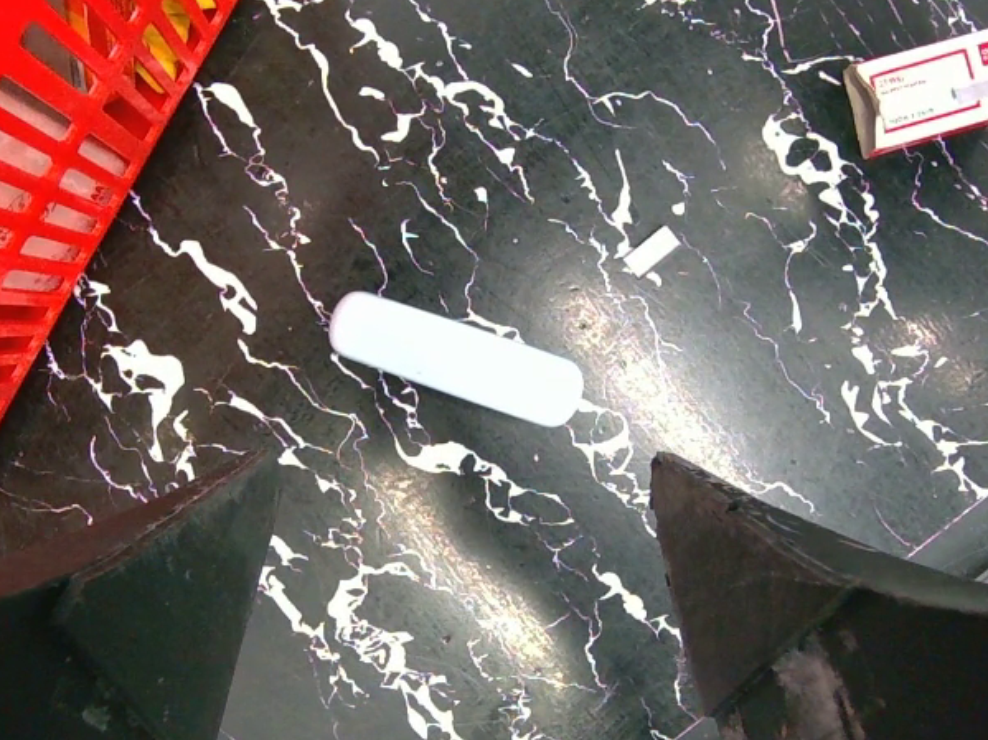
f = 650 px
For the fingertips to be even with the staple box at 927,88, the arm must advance 20.1 cm.
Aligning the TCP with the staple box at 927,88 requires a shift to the right.
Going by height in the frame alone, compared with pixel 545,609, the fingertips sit higher.
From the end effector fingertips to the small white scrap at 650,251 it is 18.7 cm.
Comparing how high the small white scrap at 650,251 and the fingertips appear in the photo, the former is higher.
